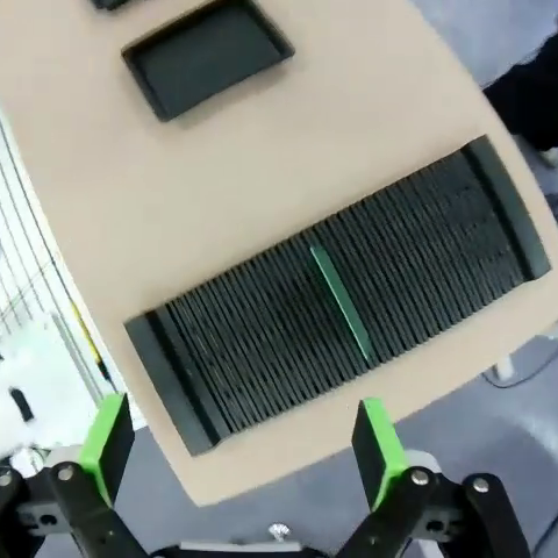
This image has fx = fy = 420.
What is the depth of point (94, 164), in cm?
51.5
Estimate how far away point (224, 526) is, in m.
1.417
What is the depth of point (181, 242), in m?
0.500
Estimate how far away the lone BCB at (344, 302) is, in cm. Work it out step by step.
Physical size ≈ 14.5 cm
Edges: (315, 244), (373, 359)
Apparent size = √((373 - 315)² + (359 - 244)²) = 129 px
Distance = focal length · physical size / apparent size = 420 · 14.5 / 129 = 47.2 cm
